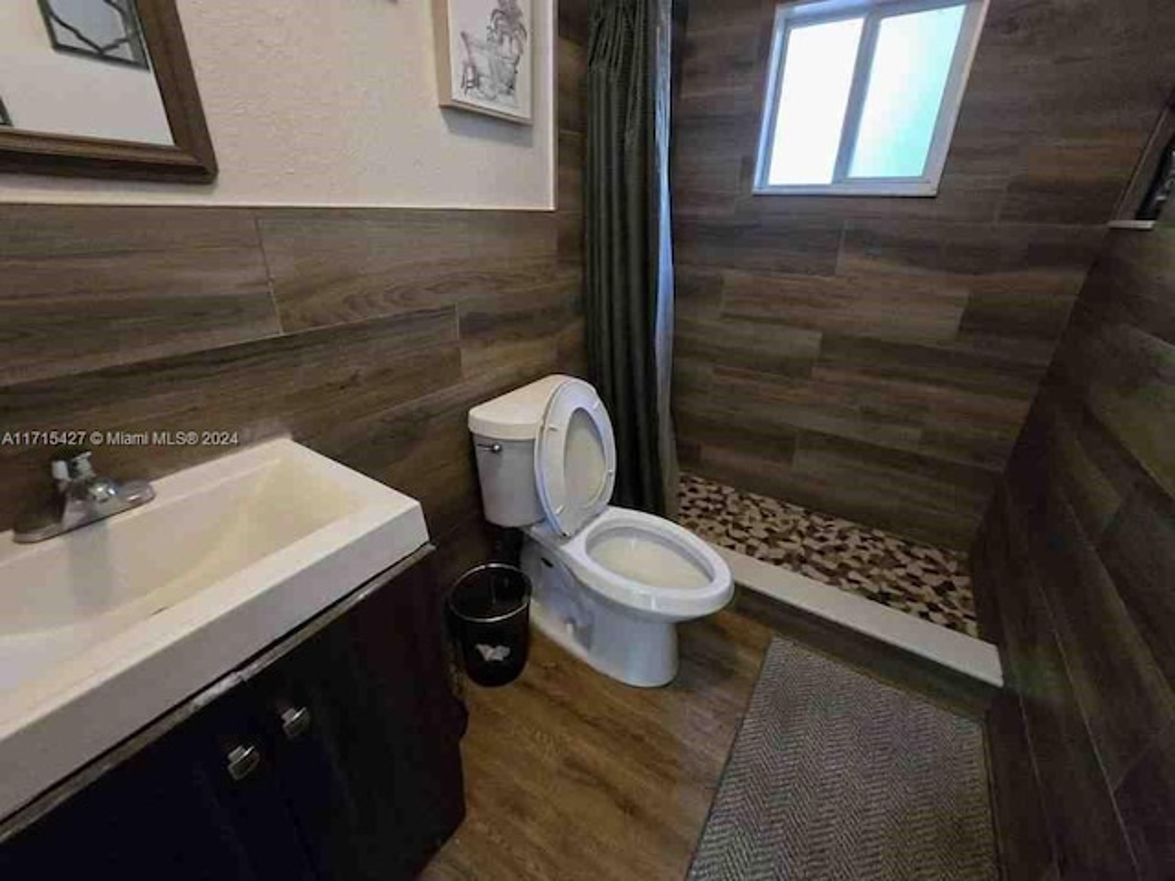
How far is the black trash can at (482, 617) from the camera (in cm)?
146.8
